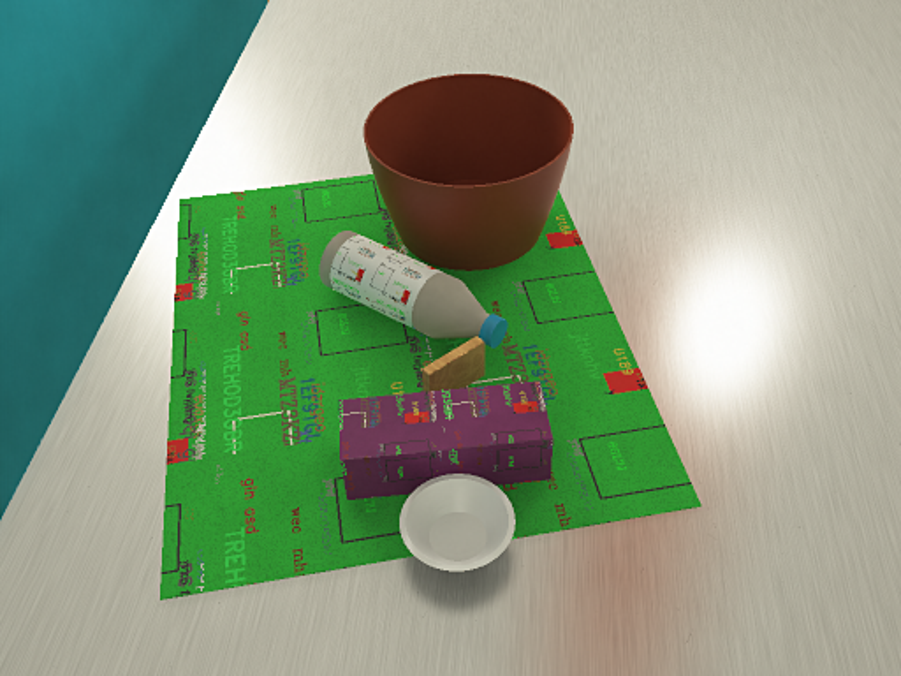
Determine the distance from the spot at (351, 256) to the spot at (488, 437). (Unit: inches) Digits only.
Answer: 10.6
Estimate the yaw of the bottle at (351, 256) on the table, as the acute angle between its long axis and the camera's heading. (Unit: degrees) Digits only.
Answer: 52
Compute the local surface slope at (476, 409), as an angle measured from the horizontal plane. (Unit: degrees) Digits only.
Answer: 0
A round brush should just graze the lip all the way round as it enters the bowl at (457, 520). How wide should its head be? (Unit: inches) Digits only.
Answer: 3.2
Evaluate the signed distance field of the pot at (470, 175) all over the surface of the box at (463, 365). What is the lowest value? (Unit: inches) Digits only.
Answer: 5.2
